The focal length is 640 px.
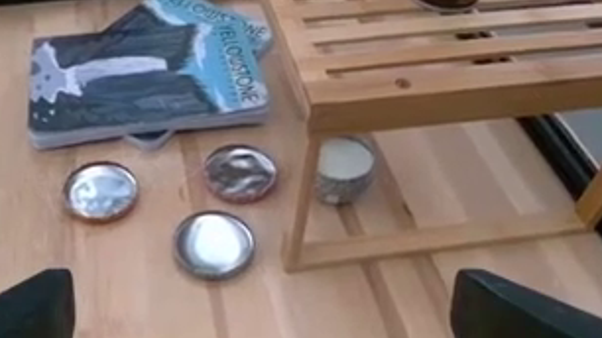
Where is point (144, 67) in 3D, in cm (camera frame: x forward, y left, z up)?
(61.3, 15.4, 9.9)

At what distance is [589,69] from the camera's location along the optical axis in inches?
16.10

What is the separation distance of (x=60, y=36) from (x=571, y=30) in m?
0.467

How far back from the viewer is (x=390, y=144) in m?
0.591

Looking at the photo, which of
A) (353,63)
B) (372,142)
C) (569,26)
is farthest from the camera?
(372,142)

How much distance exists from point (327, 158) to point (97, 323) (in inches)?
8.79

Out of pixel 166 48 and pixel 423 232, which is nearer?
pixel 423 232

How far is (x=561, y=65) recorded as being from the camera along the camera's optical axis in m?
0.410

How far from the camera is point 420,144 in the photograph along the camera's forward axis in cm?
59.5

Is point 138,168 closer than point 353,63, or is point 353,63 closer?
point 353,63

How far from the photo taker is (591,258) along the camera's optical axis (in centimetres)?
52.4

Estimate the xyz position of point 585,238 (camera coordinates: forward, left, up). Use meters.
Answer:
(0.537, -0.221, -0.056)

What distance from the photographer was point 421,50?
1.316 ft

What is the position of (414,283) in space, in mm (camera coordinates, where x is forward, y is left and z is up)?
(488, -82, -86)

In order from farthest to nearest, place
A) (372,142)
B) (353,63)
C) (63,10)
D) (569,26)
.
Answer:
(63,10)
(372,142)
(569,26)
(353,63)

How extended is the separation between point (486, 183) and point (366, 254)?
14.2 centimetres

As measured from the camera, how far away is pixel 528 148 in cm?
60.5

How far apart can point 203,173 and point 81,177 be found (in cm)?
10.3

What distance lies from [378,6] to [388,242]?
18.0 cm

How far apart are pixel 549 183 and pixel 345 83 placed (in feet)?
0.927

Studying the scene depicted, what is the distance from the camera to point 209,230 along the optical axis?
491mm

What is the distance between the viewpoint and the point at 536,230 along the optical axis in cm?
53.2
